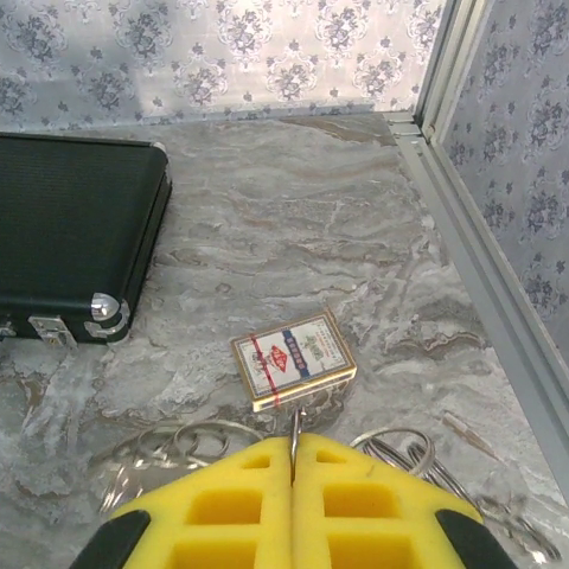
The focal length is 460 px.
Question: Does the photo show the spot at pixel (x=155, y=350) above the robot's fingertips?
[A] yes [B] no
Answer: [A]

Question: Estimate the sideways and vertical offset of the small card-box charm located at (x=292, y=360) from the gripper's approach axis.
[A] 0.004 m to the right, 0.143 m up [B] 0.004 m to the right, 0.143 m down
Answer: [B]

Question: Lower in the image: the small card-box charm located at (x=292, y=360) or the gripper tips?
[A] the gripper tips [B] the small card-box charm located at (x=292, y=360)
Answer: [A]

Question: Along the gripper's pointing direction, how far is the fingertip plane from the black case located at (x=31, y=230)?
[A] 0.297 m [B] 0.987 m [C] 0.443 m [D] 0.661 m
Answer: [A]

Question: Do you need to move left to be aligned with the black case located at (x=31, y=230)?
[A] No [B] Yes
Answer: [B]

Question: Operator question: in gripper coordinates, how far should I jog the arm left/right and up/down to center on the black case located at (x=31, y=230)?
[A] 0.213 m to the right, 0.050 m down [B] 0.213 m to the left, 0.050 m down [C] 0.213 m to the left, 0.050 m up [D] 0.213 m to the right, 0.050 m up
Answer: [B]

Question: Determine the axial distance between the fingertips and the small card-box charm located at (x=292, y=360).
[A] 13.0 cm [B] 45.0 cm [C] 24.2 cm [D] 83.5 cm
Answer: [C]

